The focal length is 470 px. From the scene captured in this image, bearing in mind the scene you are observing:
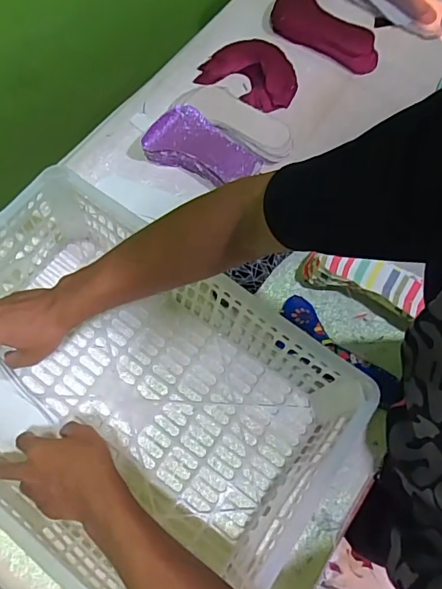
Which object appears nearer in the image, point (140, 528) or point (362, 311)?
point (140, 528)

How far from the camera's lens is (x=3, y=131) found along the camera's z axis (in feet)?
3.488

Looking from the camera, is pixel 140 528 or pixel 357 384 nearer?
pixel 140 528

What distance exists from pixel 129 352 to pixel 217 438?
0.509 ft

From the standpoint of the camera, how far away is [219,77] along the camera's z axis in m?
0.768

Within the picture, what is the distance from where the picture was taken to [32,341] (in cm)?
47.6

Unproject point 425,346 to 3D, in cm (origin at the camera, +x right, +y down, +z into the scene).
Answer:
(16.7, 4.3, 40.4)

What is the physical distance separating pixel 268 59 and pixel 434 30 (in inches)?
11.92

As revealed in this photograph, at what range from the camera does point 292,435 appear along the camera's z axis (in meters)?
0.586

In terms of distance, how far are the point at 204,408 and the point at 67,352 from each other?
0.193m

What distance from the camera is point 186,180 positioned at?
0.703 metres

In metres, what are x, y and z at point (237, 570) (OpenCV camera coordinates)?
(0.015, 0.275, 0.472)

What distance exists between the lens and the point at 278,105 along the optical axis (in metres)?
0.754

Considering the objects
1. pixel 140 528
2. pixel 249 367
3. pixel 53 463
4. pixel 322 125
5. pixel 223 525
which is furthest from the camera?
pixel 322 125

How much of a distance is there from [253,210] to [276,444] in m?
0.319

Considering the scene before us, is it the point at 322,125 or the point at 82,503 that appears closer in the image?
the point at 82,503

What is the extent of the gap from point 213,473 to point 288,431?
105 mm

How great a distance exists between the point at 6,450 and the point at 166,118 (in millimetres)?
494

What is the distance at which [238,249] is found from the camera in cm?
42.3

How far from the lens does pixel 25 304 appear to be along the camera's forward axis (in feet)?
1.564

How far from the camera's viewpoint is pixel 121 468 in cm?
55.1

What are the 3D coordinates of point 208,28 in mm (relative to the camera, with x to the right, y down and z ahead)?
(-23, -460, 807)

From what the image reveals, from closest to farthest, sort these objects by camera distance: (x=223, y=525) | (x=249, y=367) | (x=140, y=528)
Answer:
1. (x=140, y=528)
2. (x=223, y=525)
3. (x=249, y=367)
